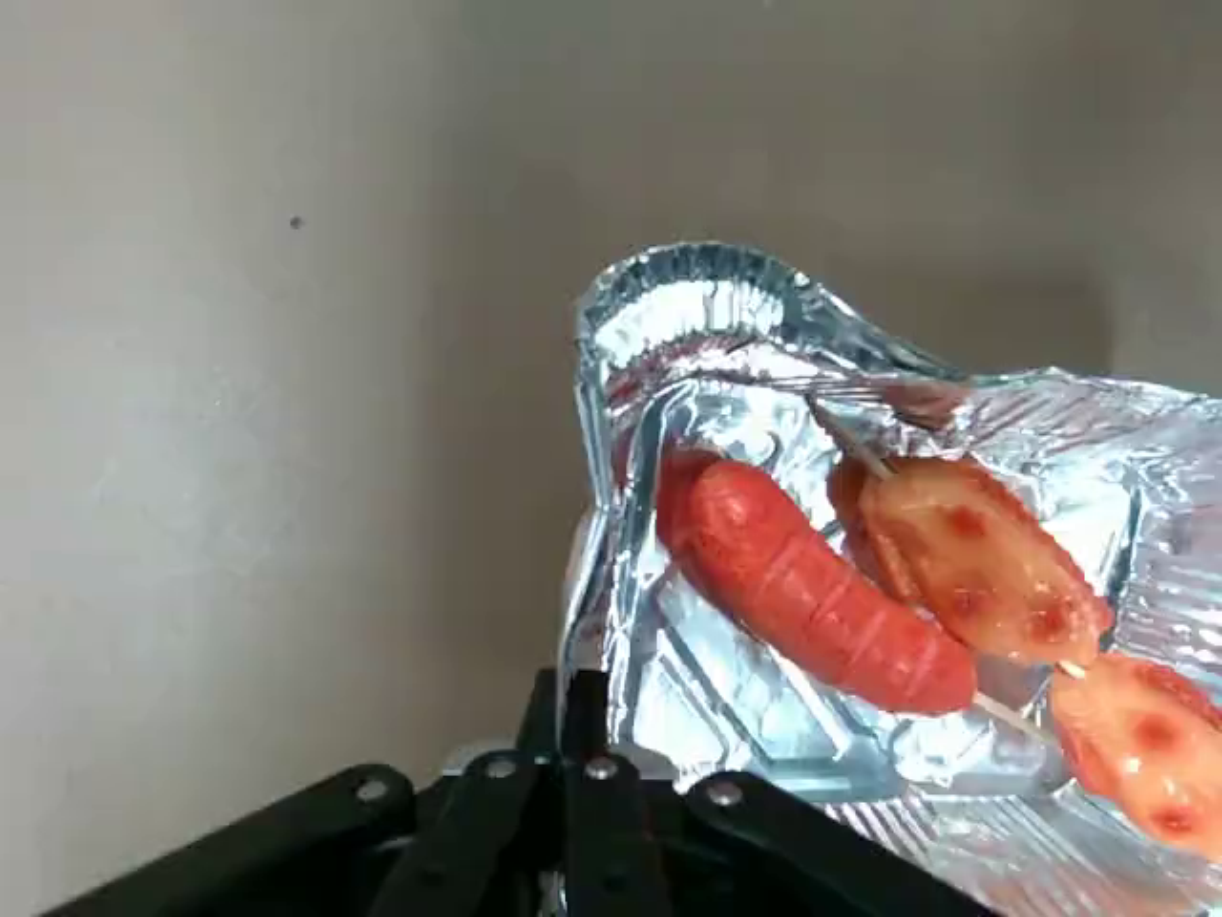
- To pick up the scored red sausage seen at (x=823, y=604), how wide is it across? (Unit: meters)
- Roughly 0.029 m.
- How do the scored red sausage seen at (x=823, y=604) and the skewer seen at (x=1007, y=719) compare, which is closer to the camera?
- The scored red sausage.
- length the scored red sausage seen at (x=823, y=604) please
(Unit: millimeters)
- Roughly 96 mm.
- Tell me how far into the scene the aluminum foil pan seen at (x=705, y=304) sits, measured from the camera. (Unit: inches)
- Roughly 6.3 in.
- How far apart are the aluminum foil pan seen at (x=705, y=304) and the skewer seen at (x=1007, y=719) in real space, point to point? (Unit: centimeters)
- Roughly 15.8 cm.
